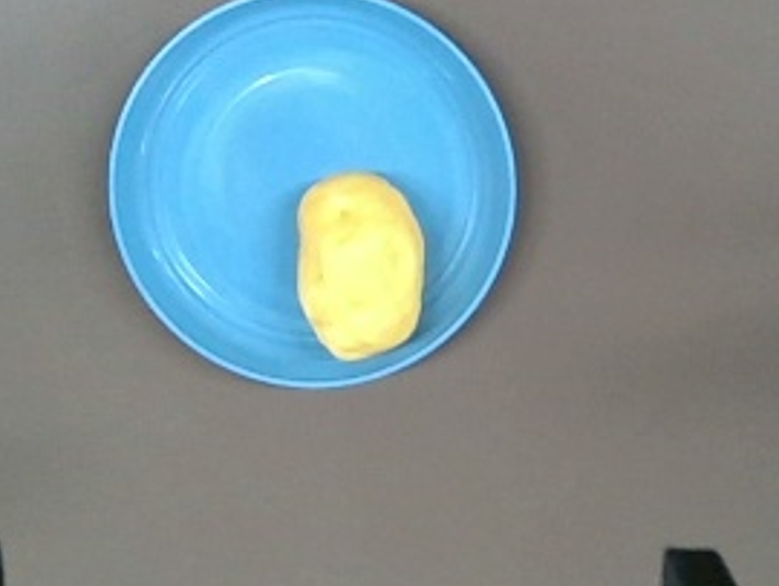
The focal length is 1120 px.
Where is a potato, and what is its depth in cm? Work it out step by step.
Pixel: (356, 264)
Edge pixels: (362, 171), (362, 359)
Size in pixels = 359 - 171 = 188 px
Real size ≈ 9.0 cm
Depth = focal length × real size / size in pixels = 1120 × 9.0 / 188 = 53.6 cm
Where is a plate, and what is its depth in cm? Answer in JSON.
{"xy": [209, 189], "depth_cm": 56.3}
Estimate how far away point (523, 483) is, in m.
0.588
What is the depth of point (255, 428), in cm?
58.7
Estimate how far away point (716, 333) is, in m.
0.576
